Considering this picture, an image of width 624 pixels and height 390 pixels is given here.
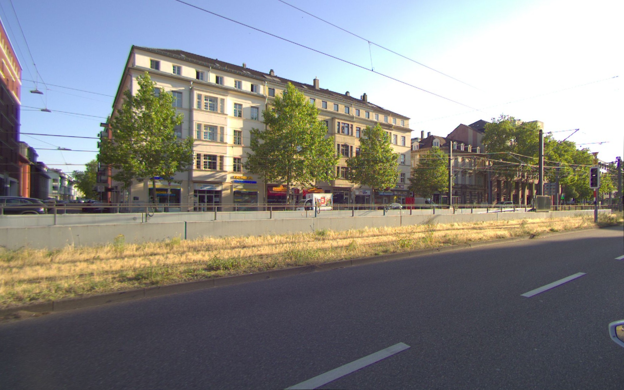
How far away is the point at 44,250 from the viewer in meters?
7.10

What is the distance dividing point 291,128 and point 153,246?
1107 inches

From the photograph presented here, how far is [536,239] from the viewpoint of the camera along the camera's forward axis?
1125 cm

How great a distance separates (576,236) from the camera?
40.4 ft

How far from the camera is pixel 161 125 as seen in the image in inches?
1140

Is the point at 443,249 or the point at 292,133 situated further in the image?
the point at 292,133

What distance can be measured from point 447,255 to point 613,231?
12.4 m

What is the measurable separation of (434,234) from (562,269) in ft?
14.9

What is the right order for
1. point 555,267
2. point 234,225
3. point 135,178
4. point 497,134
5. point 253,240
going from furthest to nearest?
point 497,134 > point 135,178 > point 234,225 > point 253,240 > point 555,267

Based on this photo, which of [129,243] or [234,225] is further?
[234,225]

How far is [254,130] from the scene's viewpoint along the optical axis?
36.6 meters

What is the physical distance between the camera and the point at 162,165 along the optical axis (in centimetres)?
2921

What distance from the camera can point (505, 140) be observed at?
2909 inches

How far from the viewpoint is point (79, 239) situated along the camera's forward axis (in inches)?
314

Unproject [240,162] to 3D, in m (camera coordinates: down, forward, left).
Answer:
(-4.28, 41.55, 9.63)

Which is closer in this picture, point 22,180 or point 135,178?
point 135,178

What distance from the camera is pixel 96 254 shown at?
7151 mm

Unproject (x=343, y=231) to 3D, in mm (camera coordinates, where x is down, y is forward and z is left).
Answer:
(1223, 11874, -1069)

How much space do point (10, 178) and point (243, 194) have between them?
35149 millimetres

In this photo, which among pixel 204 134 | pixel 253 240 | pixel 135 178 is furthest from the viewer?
pixel 204 134

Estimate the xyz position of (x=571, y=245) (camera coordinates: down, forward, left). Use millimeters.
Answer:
(1447, 9921, -7979)

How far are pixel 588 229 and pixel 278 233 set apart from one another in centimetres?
1484

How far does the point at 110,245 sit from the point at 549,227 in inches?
682
